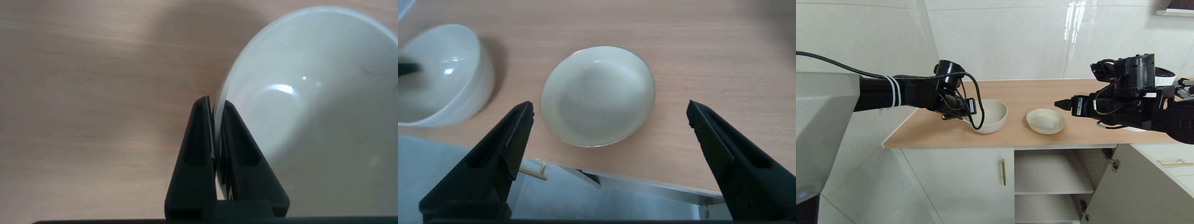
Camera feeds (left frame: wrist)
* **camera-to-glossy cream bowl near (317, 93) distance:** 0.17 m
* **farther from camera (the surface at (27, 180) vs the surface at (279, 83)):** the surface at (279, 83)
* **the surface at (71, 91) distance to camera:** 0.15 m
* **the surface at (333, 179) observed depth:** 0.16 m
* **Euclidean distance the surface at (301, 200) to the surface at (71, 91):** 0.19 m
* **the surface at (27, 180) distance from the glossy cream bowl near (317, 93):** 0.23 m
* **distance from camera to the surface at (301, 200):** 0.16 m
